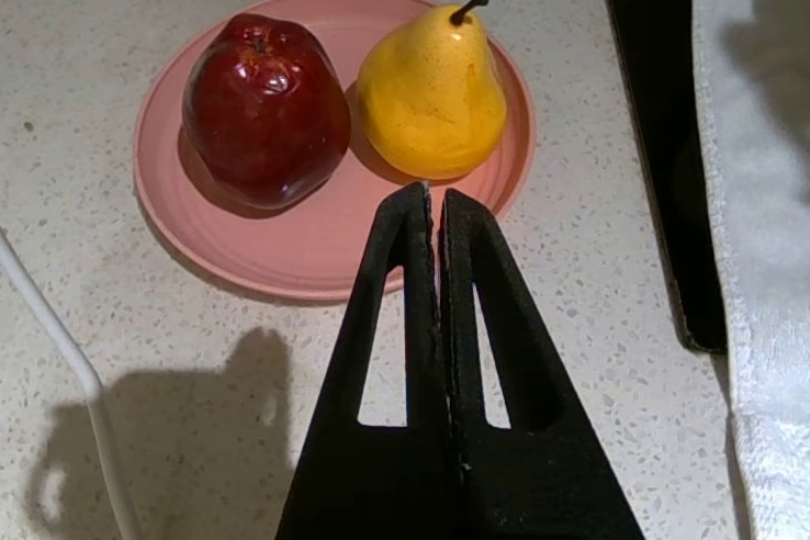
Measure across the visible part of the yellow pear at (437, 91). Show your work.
Real size ≈ 6.3 cm
Edges: (361, 106), (501, 80)
Size in the image = sqrt((501 - 361)^2 + (106 - 80)^2) = 142 px
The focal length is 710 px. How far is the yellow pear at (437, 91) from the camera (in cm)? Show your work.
Distance = focal length * real size / size in the image = 710 * 6.3 / 142 = 31.5 cm
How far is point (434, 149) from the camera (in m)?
0.315
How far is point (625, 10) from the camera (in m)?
0.413
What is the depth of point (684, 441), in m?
0.283
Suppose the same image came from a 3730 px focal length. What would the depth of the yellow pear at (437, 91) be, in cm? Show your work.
Distance = focal length * real size / size in the image = 3730 * 6.3 / 142 = 165.5 cm
